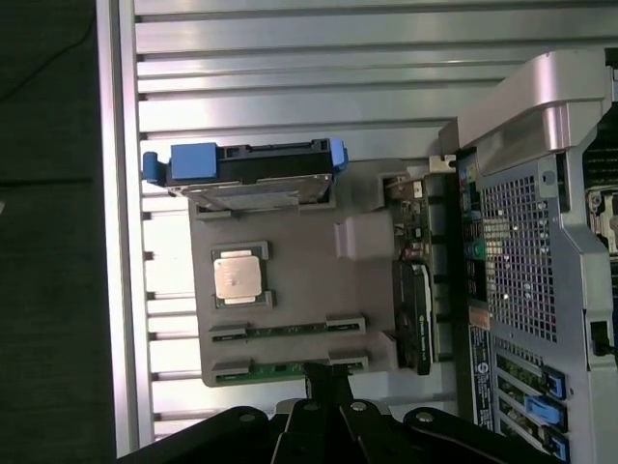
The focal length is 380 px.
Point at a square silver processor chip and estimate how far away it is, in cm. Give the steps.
Position in the image: (237, 268)
Edges: (236, 250), (239, 302)
Span in the image = √((239 − 236)² + (302 − 250)²) = 52 px
Actual span ≈ 4.9 cm
Depth = focal length × actual span / span in the image = 380 × 4.9 / 52 = 35.8 cm
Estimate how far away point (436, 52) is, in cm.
39.2
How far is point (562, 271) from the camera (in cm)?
23.2
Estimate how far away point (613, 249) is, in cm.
36.6
